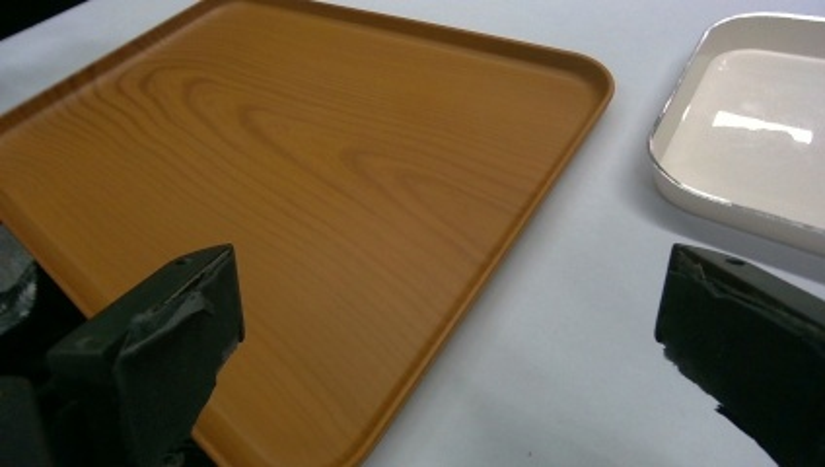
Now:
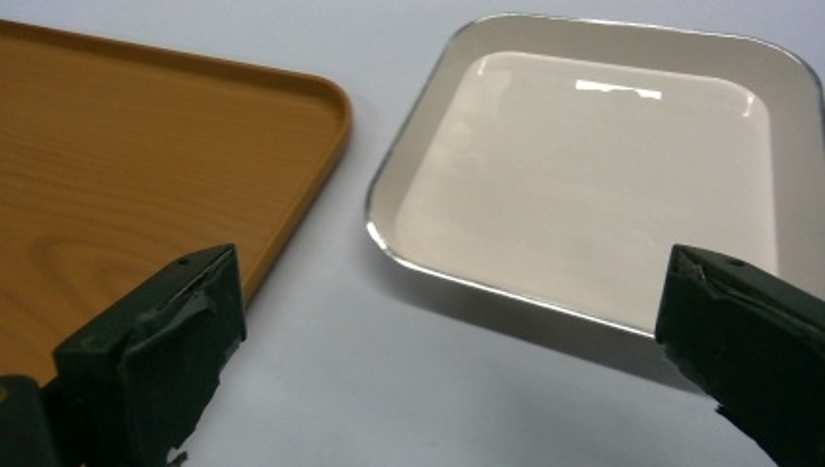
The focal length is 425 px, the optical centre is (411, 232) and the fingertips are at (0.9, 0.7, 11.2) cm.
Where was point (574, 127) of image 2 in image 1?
out of view
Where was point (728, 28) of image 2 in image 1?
out of view
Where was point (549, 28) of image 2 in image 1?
[793, 28]
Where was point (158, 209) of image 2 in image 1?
[441, 139]
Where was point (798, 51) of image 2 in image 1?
out of view
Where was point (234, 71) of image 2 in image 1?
[496, 44]
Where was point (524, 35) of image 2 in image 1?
[769, 34]
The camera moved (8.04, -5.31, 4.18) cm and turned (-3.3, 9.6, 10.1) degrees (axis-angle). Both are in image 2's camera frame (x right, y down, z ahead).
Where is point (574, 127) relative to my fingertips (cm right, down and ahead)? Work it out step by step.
In image 1: out of view, so can't triangulate
Estimated depth ≈ 18.9 cm
Right of the camera = (x − centre x) × depth ÷ focal length = (574 − 411) × 18.9 ÷ 425 = 7.2 cm
Down from the camera = (y − centre y) × depth ÷ focal length = (127 − 232) × 18.9 ÷ 425 = -4.7 cm
From the fingertips = (right, down, depth) − fingertips = (7.2, -4.7, 18.9) − (0.9, 0.7, 11.2) = (6.3, -5.4, 7.7) cm
Would closing now pinch that exact spot? no
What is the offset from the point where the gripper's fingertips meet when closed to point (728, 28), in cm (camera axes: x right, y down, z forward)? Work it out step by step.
In image 1: out of view, so can't triangulate
Estimated depth ≈ 21.6 cm
Right of the camera ≈ 16.3 cm
Down from the camera ≈ -10.5 cm
From the fingertips = (right, down, depth) − fingertips = (16.3, -10.5, 21.6) − (0.9, 0.7, 11.2) = (15.4, -11.2, 10.4) cm
Would closing now pinch that exact spot? no
